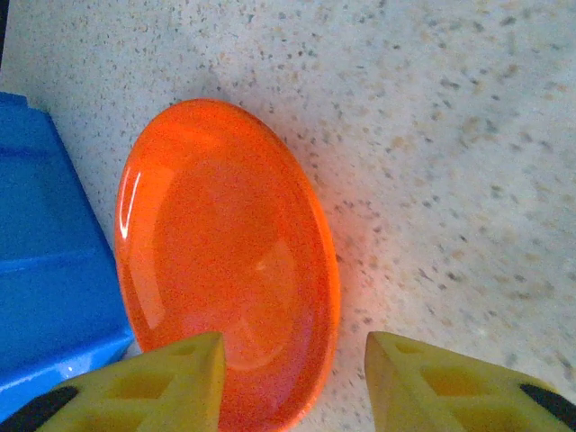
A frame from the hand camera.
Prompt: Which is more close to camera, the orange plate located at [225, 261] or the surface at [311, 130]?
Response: the surface at [311, 130]

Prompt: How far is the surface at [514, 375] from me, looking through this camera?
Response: around 0.066 metres

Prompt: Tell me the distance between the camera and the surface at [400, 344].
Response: around 0.081 metres

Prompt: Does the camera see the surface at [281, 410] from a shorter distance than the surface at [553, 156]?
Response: no

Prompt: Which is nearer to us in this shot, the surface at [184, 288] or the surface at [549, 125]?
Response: the surface at [549, 125]

